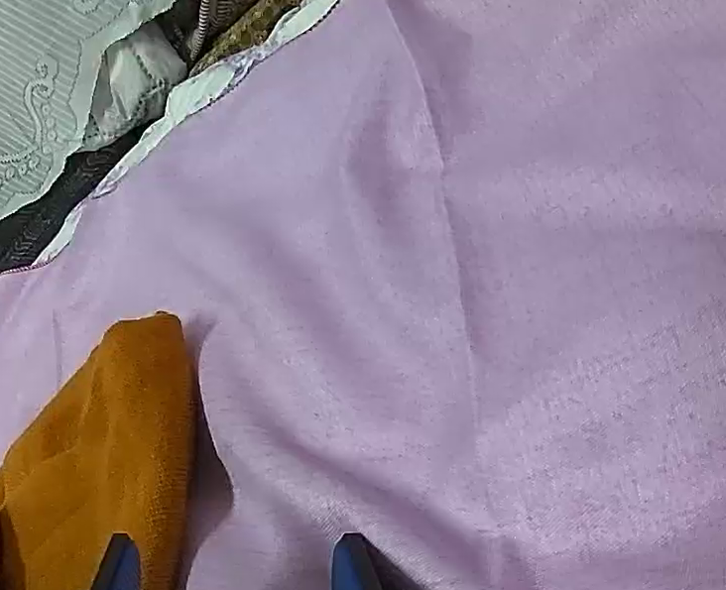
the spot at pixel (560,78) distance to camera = 0.148 m
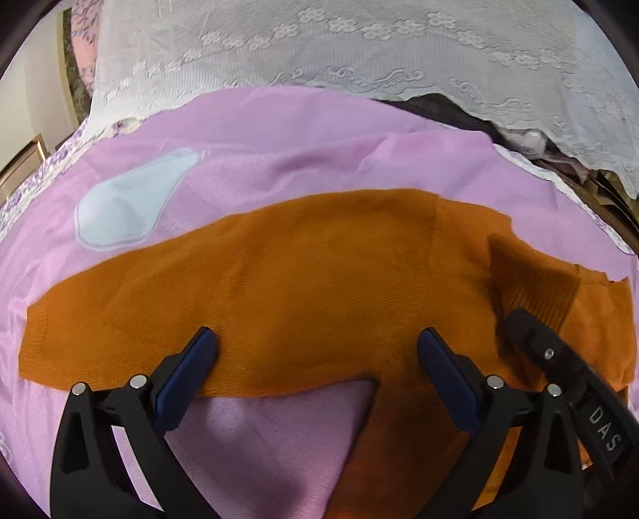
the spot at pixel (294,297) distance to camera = 0.111 m
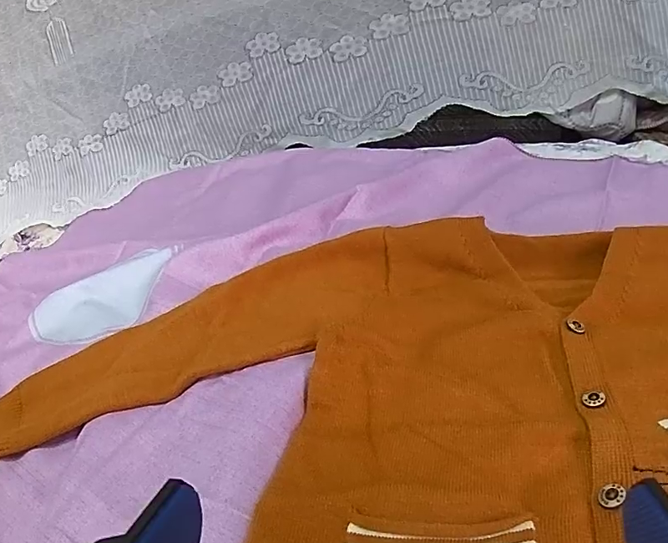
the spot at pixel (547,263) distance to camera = 0.354 m
